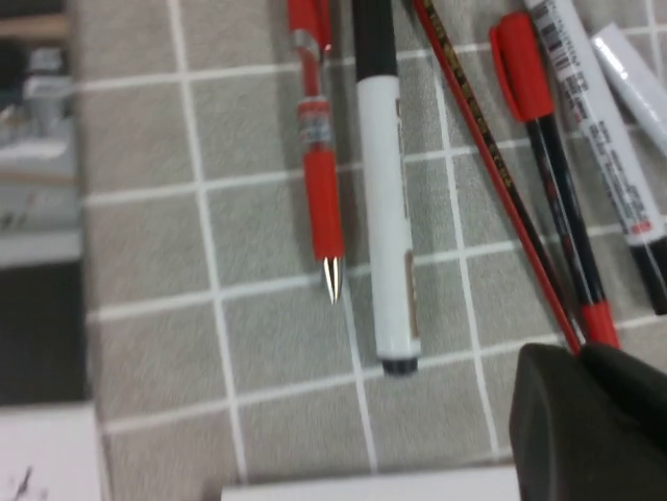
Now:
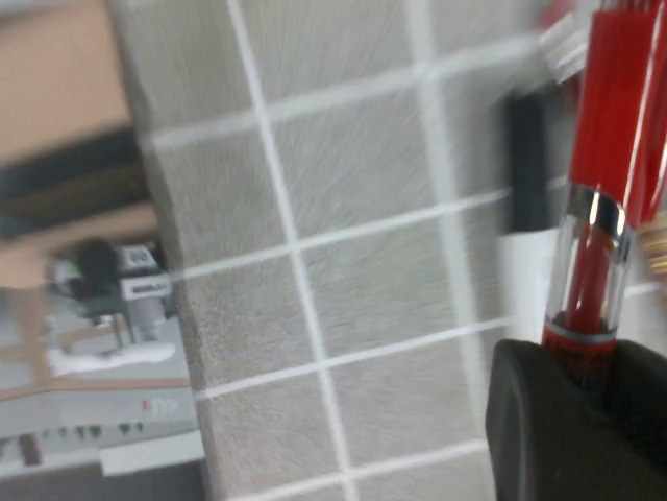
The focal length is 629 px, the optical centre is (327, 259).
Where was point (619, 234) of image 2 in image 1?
moved
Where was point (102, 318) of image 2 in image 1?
[1, 112]
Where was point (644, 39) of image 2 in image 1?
out of view
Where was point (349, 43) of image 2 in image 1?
out of view
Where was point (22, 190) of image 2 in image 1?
out of view
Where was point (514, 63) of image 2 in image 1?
out of view
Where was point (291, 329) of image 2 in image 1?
[175, 150]
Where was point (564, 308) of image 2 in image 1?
moved
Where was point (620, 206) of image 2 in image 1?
moved
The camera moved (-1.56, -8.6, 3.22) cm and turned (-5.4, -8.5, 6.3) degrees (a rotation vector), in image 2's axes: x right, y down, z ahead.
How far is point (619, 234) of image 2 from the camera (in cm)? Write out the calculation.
Same point in image 1: it moved, so can't triangulate
Depth by eye ≈ 9.6 cm
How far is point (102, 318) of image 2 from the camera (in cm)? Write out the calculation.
Same point in image 1: (1, 112)
Lens distortion: small
With the camera's turn undone = (1, 112) rotated by (5.4, 8.5, -6.3) degrees = (89, 90)
Shift in y = 90 - 318 = -228 px
Pixels from centre = 90 - 259 = -169 px
Depth = (focal length · move down - pixels from centre · move ahead) / shift = (629 · (-8.6) - (-169) · 3.22) / (-228) = (-5409.4 - (-544.18)) / (-228) = -4865.22 / (-228) = 21.3 cm
